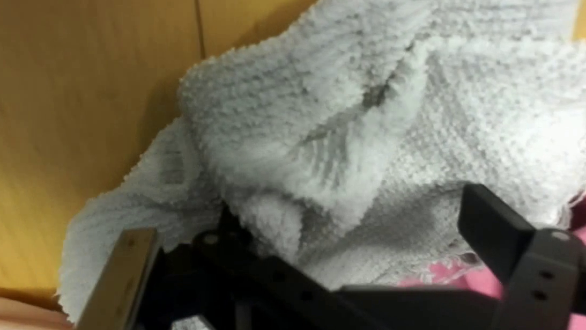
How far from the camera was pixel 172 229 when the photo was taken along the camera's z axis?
15.0 centimetres

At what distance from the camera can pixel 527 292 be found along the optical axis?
3.42 inches

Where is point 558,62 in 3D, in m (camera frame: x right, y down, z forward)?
(0.094, -0.036, 0.140)

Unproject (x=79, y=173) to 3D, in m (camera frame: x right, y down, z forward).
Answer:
(-0.097, 0.004, 0.177)

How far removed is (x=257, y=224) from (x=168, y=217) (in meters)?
0.038

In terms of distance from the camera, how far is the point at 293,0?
0.148 metres

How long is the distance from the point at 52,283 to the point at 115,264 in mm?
143

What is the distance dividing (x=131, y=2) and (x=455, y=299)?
0.142 meters

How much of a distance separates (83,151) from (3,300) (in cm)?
10.8

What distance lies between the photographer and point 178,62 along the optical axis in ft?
0.510

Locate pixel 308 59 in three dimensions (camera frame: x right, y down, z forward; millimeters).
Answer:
(5, -36, 134)

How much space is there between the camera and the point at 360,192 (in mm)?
144

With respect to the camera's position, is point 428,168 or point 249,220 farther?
point 428,168

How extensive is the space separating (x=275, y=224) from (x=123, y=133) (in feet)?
0.269

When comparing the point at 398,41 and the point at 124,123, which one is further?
the point at 124,123

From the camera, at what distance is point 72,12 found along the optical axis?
142 millimetres

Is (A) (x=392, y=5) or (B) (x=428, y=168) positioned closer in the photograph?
(A) (x=392, y=5)

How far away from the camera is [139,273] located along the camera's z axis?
9.7 centimetres

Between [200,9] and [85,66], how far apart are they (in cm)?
5.1

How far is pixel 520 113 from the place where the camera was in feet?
0.485

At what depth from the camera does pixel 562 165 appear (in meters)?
0.153
